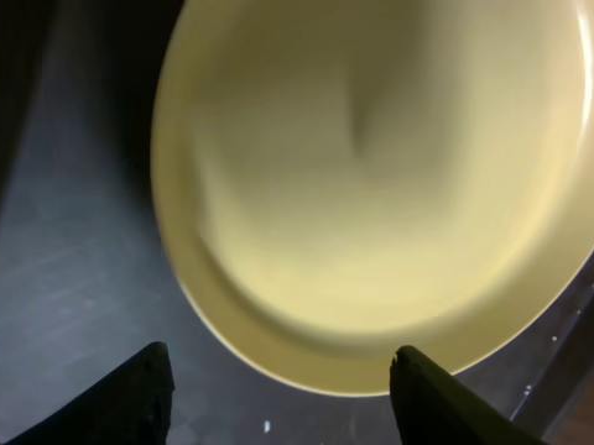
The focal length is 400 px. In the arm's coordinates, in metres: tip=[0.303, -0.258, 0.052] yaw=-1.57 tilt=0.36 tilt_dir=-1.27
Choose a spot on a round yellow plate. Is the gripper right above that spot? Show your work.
Round yellow plate: at (399, 136)
Going straight down, the gripper lands at: (232, 275)
Error right in the image ≈ 0.064 m
Error up in the image ≈ 0.044 m
Image right, in the arm's axes = (cos(yaw), sin(yaw)) = (cos(-1.57), sin(-1.57)) = (0.001, -1.000)
Image up, in the arm's axes = (-sin(yaw), cos(yaw)) = (1.000, 0.001)
Move = error right × image right + error up × image up = 0.064 × (0.001, -1.000) + 0.044 × (1.000, 0.001) = (0.044, -0.064) m
Goal = tip + move = (0.303, -0.258) + (0.044, -0.064) = (0.347, -0.322) m
Distance to move = √(0.044² + (-0.064)²) = 0.078 m
Lined up (within 0.02 m)? 0.078 ≥ 0.02, so no
